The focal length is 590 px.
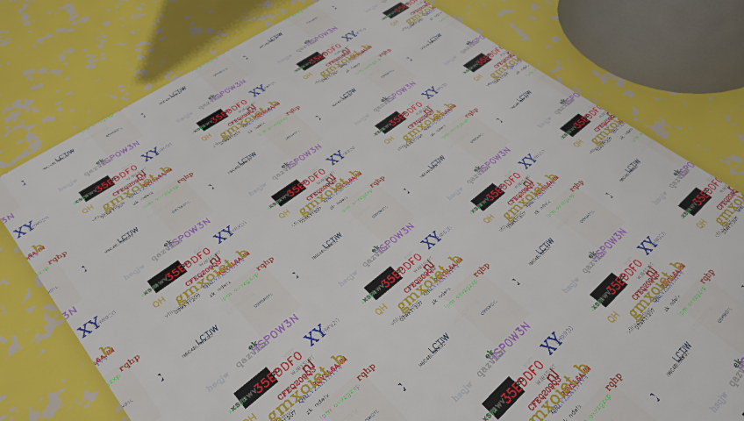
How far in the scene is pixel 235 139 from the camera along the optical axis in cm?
24.3

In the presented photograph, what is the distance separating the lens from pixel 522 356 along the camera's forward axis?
0.18m

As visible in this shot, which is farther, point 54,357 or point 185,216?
point 185,216

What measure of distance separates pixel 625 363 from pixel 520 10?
0.597ft

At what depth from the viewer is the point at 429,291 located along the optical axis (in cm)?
20.0

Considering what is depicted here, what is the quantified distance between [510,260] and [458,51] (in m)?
0.11

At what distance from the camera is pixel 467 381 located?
7.13 inches

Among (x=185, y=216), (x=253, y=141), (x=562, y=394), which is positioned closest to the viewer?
(x=562, y=394)

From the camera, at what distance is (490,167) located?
0.23m

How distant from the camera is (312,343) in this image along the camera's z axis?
0.19 m

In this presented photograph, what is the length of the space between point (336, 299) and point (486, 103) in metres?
0.11

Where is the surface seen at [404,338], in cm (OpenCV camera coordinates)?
(1.1, 4.1, 19.0)

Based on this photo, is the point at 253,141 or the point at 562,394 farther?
the point at 253,141

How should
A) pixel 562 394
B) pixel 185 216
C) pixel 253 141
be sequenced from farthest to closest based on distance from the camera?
pixel 253 141 > pixel 185 216 > pixel 562 394

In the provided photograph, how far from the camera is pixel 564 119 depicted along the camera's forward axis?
244mm

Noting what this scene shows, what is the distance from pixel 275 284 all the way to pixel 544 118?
0.424 feet

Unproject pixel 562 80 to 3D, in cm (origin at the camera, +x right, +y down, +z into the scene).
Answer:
(8.4, -5.8, 26.1)

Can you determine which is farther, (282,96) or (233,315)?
(282,96)

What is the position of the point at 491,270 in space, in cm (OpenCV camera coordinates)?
(4.1, 2.1, 20.4)

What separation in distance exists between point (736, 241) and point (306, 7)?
217mm

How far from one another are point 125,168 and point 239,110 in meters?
0.05

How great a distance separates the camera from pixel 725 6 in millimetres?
219

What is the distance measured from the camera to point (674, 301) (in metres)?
0.20
